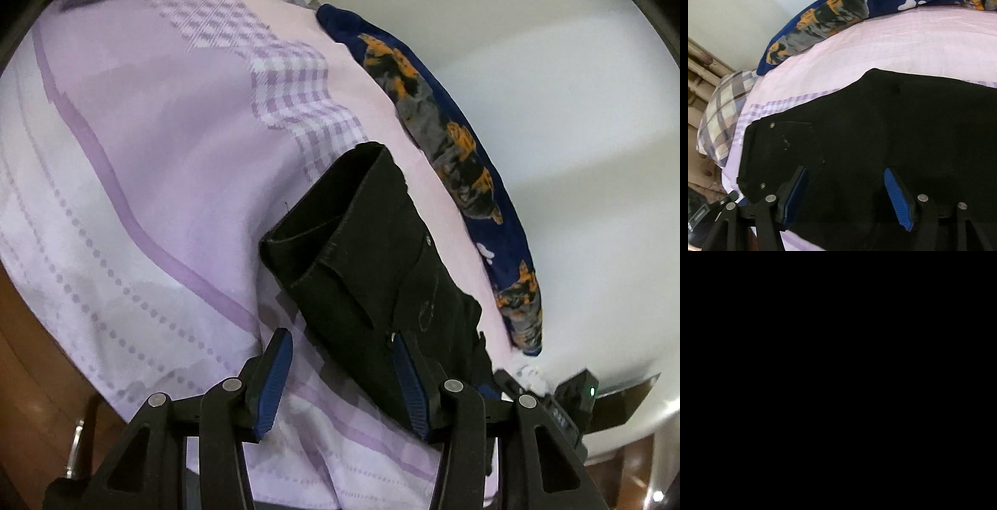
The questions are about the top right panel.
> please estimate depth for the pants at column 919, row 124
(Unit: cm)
About 12.8 cm from the camera.
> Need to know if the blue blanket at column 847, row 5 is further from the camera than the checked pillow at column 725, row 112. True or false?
false
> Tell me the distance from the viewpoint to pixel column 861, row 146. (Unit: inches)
Somewhere near 6.1 in.
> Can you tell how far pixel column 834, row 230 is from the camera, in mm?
Approximately 130 mm.
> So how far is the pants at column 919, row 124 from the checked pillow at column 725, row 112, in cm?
They're about 72.5 cm apart.
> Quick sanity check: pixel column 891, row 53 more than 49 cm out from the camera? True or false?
false
